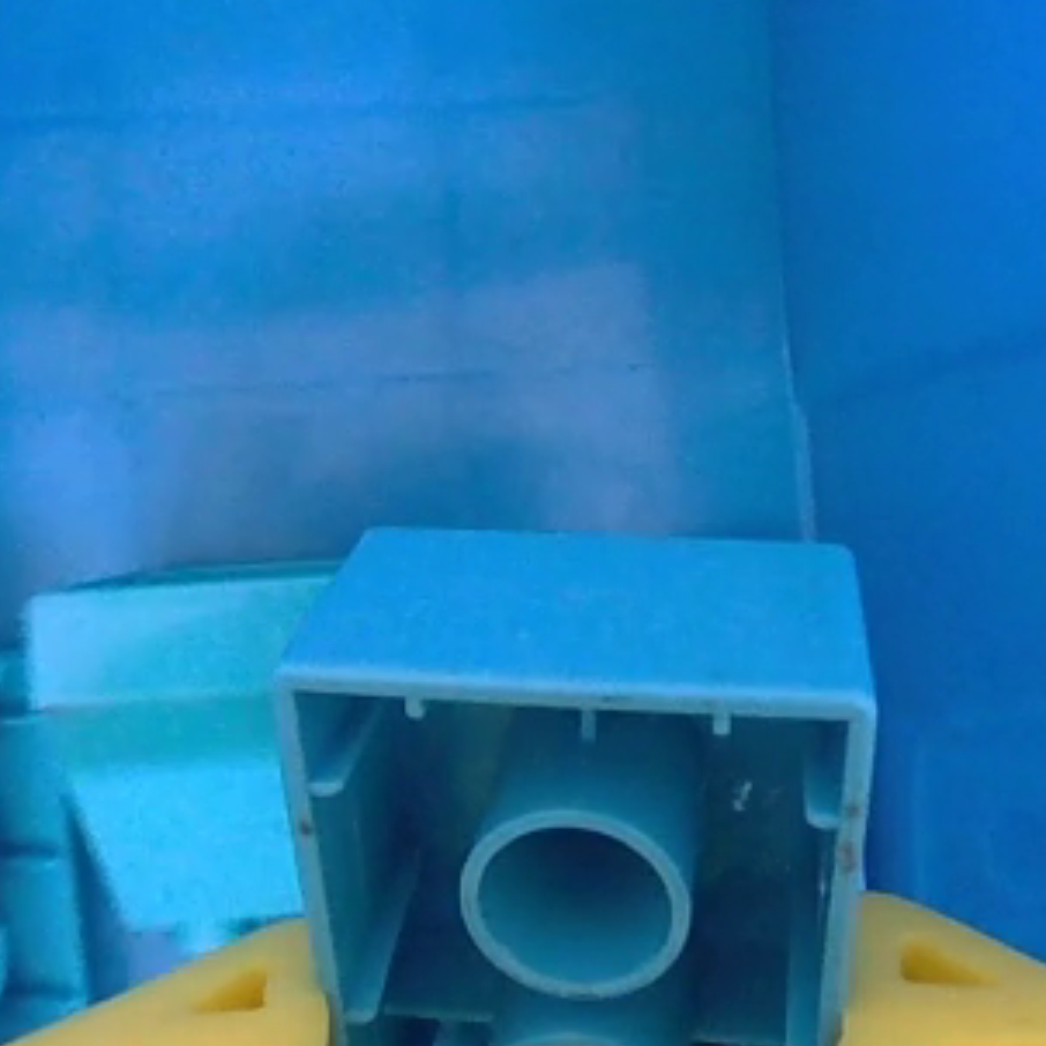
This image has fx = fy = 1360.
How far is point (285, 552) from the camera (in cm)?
16.5
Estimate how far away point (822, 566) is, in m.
0.076
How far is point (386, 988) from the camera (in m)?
0.080
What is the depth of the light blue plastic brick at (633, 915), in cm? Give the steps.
True span ~ 2.9 cm
Opposite edges: (311, 918), (852, 913)
Span in pixels = sqrt((852 - 311)**2 + (918 - 913)**2) = 541 px
Distance = focal length * true span / span in pixels = 1360 * 2.9 / 541 = 7.3 cm
